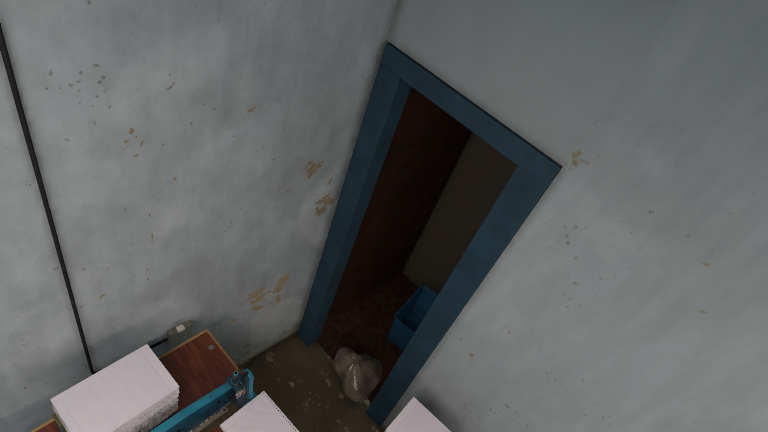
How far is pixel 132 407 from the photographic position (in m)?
1.535

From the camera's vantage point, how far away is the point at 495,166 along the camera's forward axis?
2.737 m

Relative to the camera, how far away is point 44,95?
3.501ft

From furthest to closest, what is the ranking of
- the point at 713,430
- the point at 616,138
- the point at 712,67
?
the point at 713,430
the point at 616,138
the point at 712,67

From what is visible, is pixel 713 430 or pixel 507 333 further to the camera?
pixel 507 333

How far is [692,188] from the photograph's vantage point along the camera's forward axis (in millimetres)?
1236

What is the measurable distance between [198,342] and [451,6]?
157.8 centimetres

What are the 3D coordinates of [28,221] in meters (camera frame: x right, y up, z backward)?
(-0.918, -0.014, -1.251)

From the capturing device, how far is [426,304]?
10.924 feet

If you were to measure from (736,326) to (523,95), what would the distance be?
0.851 m

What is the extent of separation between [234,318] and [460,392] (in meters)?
1.129

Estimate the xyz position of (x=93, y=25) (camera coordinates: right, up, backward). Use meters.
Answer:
(-0.622, 0.408, -1.038)

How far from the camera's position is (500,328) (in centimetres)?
186.8

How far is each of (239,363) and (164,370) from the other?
3.875 feet

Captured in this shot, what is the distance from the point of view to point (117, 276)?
1.612m

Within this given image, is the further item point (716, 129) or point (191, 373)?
point (191, 373)

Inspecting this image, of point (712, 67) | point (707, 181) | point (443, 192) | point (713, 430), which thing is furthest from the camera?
point (443, 192)

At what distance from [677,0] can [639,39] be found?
110 mm

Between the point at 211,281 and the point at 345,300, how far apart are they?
4.368 feet

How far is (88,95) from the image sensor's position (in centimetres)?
113.3

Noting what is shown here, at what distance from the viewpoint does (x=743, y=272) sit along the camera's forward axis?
4.035ft

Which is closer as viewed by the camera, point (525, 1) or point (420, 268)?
point (525, 1)

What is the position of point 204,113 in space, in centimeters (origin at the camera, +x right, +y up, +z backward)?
(-51.7, 29.5, -139.6)
